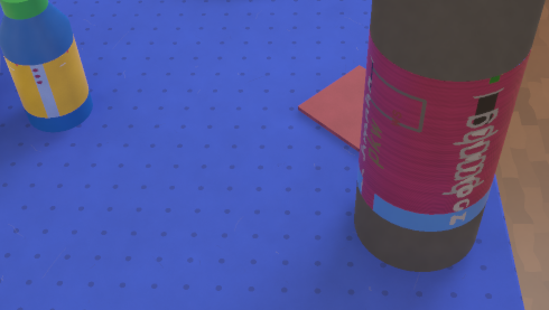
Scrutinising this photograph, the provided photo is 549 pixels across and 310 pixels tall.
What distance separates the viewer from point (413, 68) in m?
0.331

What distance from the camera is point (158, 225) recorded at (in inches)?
18.37

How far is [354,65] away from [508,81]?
240 millimetres

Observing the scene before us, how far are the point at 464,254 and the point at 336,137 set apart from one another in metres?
0.126

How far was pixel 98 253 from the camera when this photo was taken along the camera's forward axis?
45.3 centimetres

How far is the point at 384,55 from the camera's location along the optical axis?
0.341 meters

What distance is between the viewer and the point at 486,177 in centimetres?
39.0

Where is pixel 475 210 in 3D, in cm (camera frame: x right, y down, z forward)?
(11.2, 3.1, 40.9)

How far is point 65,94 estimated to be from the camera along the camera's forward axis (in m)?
0.509

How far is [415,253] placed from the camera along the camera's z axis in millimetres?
425

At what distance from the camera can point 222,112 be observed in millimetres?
538

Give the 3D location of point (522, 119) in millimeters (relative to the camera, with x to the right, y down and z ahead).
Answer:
(551, -79, 1644)

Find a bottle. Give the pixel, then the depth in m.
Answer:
[43, 57], 0.480 m
